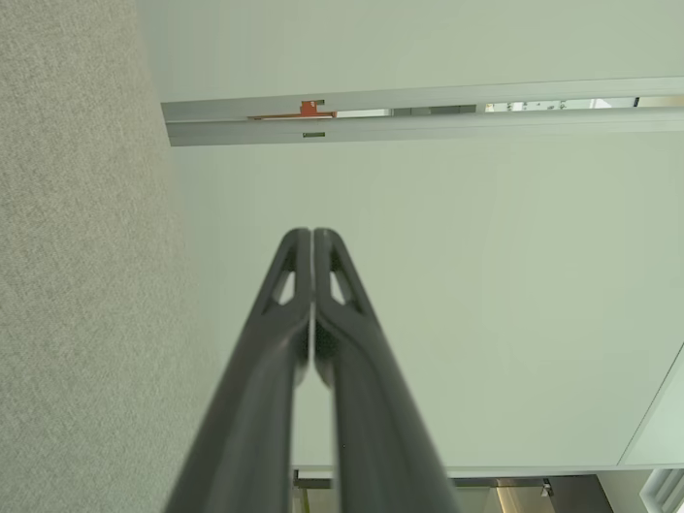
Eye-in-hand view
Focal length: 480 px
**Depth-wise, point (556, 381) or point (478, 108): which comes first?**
point (478, 108)

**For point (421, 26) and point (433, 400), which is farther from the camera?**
point (433, 400)

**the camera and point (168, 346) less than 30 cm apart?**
no

